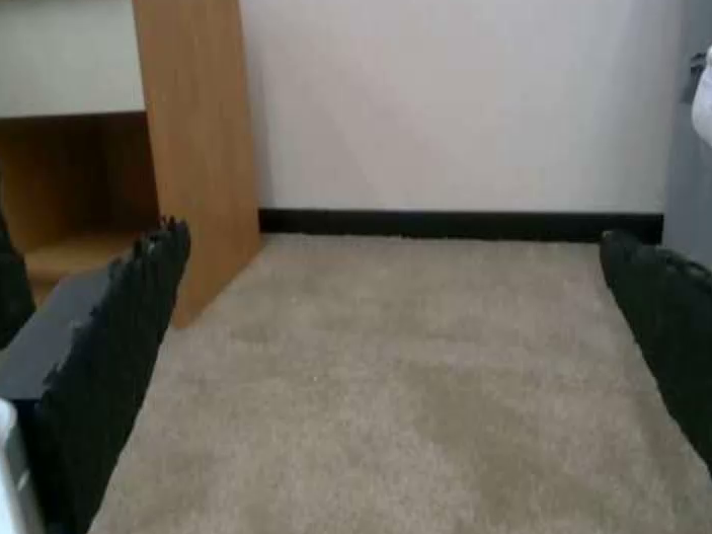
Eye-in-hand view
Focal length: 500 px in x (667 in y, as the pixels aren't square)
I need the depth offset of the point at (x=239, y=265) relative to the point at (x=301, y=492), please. Around 48.4 cm
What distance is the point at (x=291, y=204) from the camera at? Around 116.0 cm
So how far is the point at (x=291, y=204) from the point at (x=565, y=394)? Around 71.1 cm
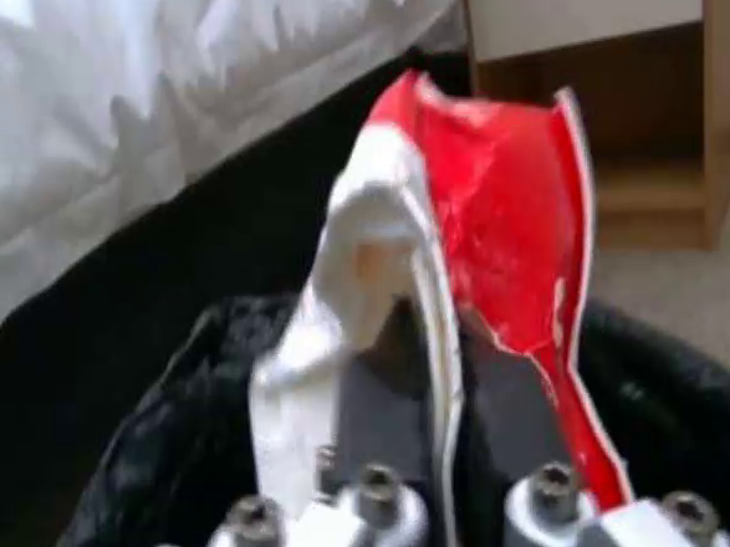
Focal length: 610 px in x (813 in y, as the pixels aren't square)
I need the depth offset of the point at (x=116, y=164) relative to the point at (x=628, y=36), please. Around -38.5 cm
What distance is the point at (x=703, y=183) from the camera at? Around 101.1 cm
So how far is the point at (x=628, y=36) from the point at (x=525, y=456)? Around 100.8 cm
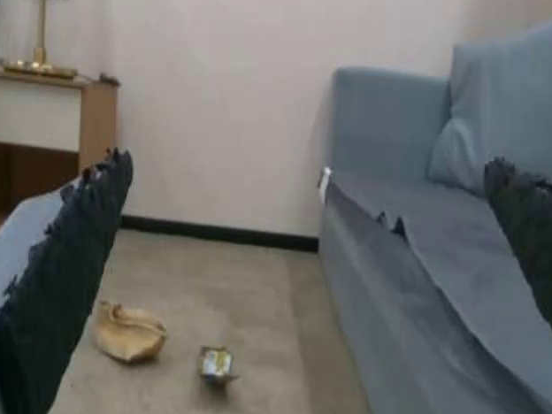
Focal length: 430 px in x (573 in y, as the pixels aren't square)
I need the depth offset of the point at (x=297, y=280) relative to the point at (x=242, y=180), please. Around -24.7 cm
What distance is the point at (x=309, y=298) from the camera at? Around 140.4 cm
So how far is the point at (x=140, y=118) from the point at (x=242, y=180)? Around 45.5 cm
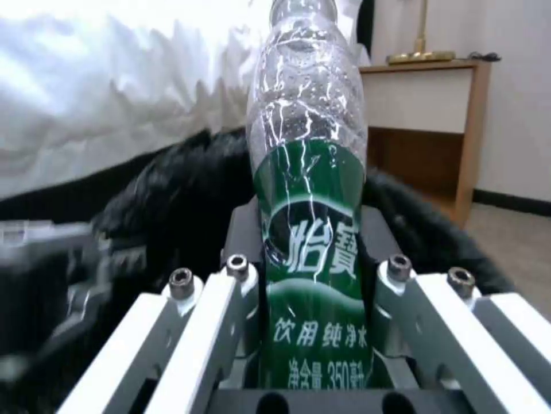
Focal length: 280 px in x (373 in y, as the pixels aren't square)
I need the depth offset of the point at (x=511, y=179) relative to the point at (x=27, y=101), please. Around 73.6 cm
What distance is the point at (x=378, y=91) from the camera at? Around 102.2 cm
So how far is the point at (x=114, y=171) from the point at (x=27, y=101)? Around 13.7 cm
